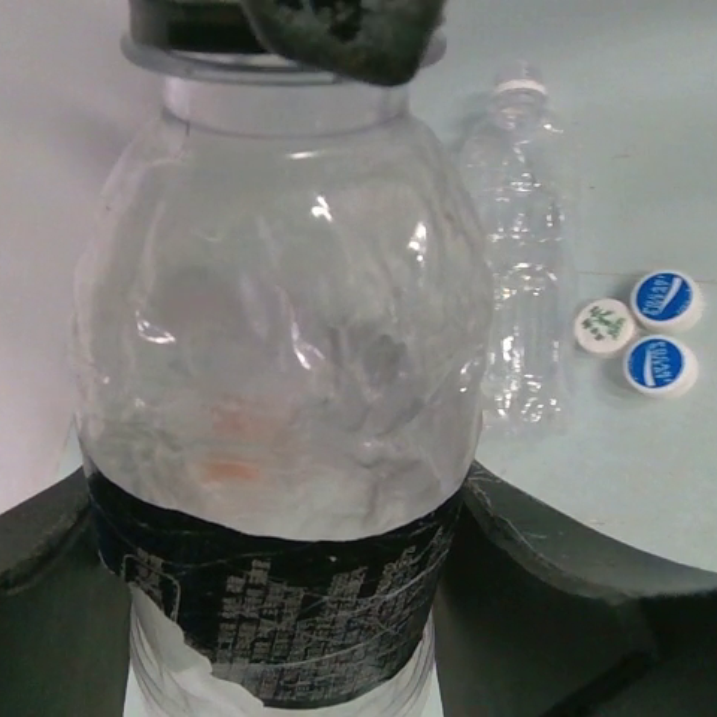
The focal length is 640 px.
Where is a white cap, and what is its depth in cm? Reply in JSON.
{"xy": [607, 332], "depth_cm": 32.8}
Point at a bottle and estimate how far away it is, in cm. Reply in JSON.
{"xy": [514, 153], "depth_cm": 39.7}
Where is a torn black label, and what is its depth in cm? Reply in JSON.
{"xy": [303, 613], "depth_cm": 8.3}
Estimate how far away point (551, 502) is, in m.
0.339
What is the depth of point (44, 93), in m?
0.607
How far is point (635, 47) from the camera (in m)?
0.360
